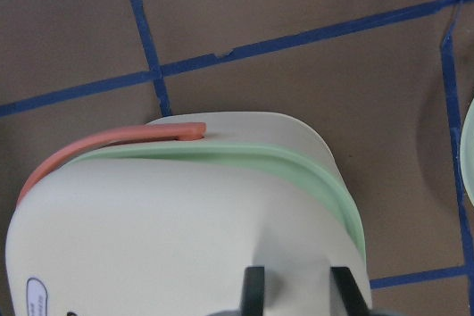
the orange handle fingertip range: 0.108m.
